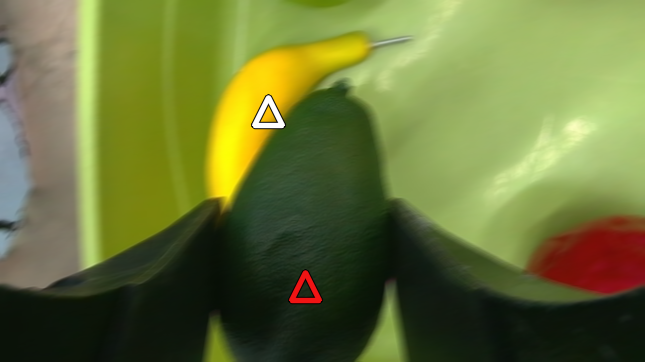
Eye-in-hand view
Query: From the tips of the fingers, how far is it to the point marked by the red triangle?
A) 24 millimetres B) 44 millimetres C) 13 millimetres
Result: B)
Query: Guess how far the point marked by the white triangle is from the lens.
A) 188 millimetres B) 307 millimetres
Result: A)
